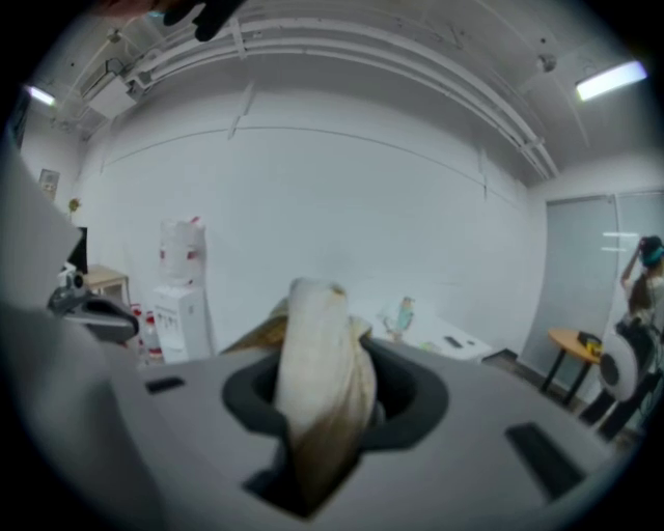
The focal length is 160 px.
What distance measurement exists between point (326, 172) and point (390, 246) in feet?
2.409

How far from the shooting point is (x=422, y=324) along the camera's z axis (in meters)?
1.059

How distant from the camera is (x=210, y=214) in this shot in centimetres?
99.2

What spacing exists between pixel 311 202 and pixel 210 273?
95.9 cm

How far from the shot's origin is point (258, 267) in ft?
3.478

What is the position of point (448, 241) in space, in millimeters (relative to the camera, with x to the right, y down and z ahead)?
(1009, -168, 1211)

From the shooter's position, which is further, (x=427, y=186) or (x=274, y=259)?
(x=427, y=186)

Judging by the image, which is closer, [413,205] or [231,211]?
[231,211]

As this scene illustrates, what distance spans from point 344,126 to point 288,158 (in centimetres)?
54.8

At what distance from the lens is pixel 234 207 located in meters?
1.012

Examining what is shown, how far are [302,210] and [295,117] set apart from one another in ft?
2.736

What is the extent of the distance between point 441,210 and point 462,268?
0.587 m

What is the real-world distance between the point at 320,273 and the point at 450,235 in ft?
3.914

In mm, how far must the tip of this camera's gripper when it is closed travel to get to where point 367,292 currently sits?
1095

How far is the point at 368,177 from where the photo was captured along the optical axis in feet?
3.612

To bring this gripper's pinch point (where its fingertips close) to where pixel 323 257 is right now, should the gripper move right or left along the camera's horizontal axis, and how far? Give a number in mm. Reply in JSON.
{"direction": "left", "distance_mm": 81}

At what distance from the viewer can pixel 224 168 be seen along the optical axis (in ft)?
3.199

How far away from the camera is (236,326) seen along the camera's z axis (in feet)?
3.512

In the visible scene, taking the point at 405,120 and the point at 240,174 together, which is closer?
the point at 240,174

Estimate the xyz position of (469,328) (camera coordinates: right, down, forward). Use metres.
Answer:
(1.452, 0.743, 1.307)

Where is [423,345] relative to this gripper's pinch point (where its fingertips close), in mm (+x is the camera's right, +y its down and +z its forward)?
(518, 446, 661)

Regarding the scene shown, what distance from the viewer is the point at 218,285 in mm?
1038

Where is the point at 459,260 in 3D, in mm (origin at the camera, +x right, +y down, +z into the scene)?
(1152, 8, 1236)

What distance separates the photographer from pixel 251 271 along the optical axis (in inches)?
41.60

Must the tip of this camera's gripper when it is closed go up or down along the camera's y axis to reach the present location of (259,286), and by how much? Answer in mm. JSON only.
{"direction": "down", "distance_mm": 144}
